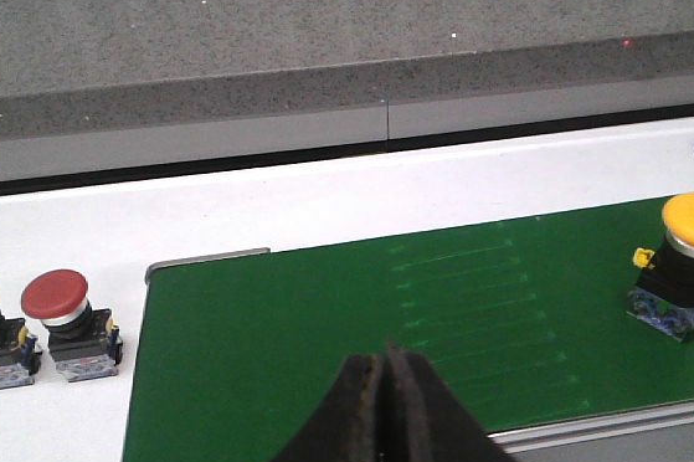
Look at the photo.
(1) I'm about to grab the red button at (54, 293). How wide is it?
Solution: 4 centimeters.
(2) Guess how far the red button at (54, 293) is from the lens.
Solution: 37 centimeters.
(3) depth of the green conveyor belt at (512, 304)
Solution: 36 centimeters.
